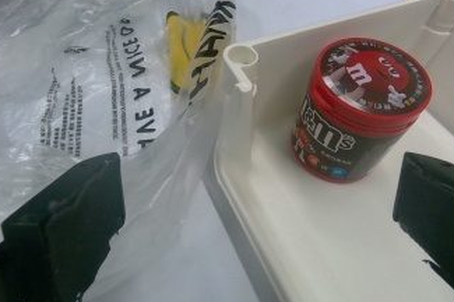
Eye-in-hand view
Could you tell me the width of the can? A rough figure will do.
=> Maybe 60 mm.
Please, the length of the can? A rough figure will do.
=> 91 mm or so.
